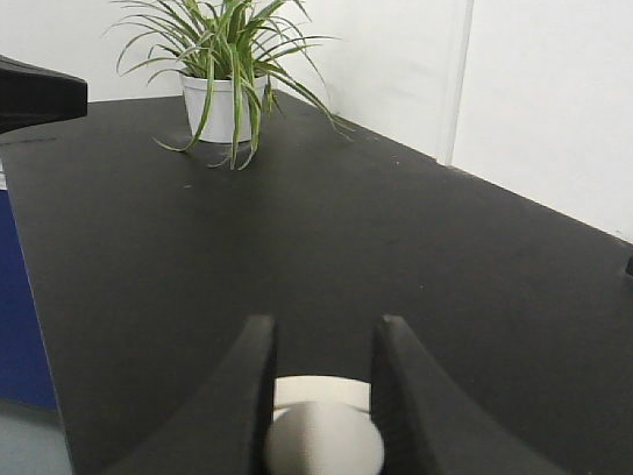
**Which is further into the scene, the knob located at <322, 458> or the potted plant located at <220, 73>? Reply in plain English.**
Depth comparison of the knob located at <322, 458> and the potted plant located at <220, 73>: the farther is the potted plant.

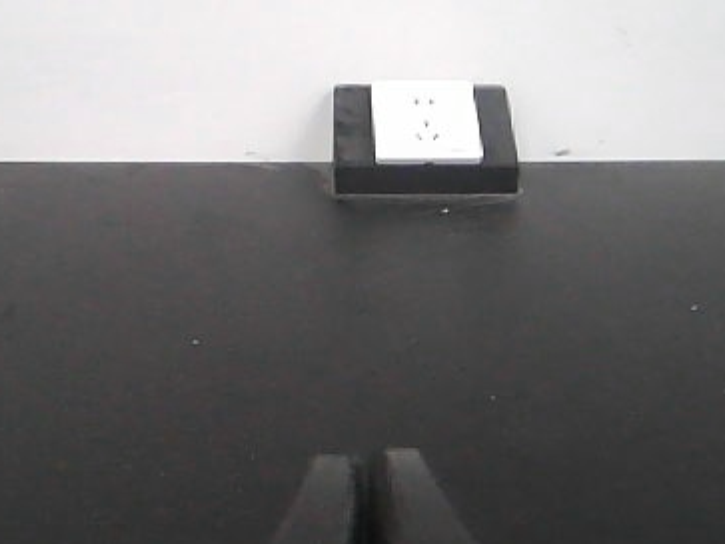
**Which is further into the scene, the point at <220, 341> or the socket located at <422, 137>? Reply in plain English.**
Depth comparison of the point at <220, 341> and the socket located at <422, 137>: the farther is the socket located at <422, 137>.

